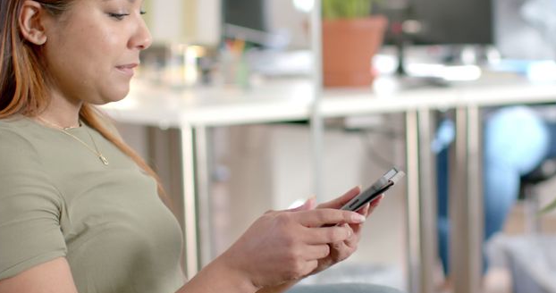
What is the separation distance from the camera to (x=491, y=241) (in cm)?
350

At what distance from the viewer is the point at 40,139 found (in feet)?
3.97

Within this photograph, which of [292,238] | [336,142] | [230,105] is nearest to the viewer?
[292,238]

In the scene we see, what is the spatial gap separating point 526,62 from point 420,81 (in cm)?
89

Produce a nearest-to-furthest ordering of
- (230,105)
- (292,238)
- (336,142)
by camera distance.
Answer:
(292,238)
(230,105)
(336,142)

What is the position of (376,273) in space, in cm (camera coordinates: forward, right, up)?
(300, 25, -32)

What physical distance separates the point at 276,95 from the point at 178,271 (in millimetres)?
1609

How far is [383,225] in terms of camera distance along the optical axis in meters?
3.65

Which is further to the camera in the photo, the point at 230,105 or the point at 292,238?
the point at 230,105

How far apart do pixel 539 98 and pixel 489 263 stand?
1.33 metres

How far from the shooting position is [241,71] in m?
3.16

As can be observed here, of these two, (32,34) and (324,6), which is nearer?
(32,34)

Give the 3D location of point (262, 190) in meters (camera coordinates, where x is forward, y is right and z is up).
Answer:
(3.70, -0.05, -0.14)

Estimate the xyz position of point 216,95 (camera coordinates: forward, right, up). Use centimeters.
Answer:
(299, -15, 13)

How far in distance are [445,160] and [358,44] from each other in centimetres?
82

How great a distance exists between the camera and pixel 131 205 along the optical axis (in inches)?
49.9

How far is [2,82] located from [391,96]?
171 cm

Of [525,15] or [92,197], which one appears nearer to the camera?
[92,197]

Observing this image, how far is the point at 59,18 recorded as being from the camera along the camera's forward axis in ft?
3.99

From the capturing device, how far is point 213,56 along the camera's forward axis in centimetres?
379

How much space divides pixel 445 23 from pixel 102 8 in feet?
8.31

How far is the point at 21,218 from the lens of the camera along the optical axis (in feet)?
3.65

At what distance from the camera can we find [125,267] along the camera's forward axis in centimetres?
124
